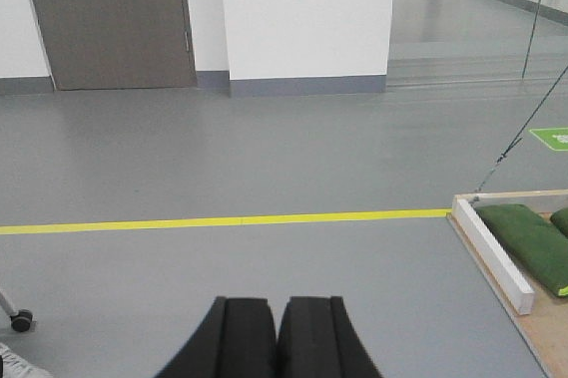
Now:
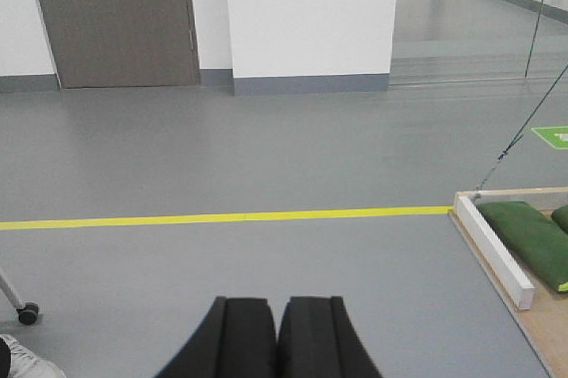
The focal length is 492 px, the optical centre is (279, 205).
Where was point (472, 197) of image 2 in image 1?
[471, 200]
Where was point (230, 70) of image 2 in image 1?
[226, 72]
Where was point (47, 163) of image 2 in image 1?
[41, 166]
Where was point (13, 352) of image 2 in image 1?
[6, 361]
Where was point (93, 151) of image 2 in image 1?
[88, 154]
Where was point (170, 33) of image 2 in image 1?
[165, 34]
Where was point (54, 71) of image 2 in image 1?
[49, 73]
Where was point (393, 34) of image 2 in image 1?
[390, 35]
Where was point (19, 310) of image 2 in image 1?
[12, 317]
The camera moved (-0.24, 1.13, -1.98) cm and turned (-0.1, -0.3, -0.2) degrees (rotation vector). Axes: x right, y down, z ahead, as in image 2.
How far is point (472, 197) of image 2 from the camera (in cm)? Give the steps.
Match in image 1: (471, 200)
Lens distortion: small
Corrected for the turn = (471, 200) rotated by (0.1, 0.3, 0.2) degrees = (474, 200)
Parallax in y = 200 - 197 = 3 px, too small to triangulate
Depth by eye ~ 172.7 cm
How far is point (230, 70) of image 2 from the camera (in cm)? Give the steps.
Match in image 1: (226, 72)
Lens distortion: small
Corrected for the turn = (226, 72) rotated by (0.1, 0.3, 0.2) degrees = (229, 71)
Parallax in x = 229 - 230 = -1 px, too small to triangulate
Depth by eye ~ 317.8 cm
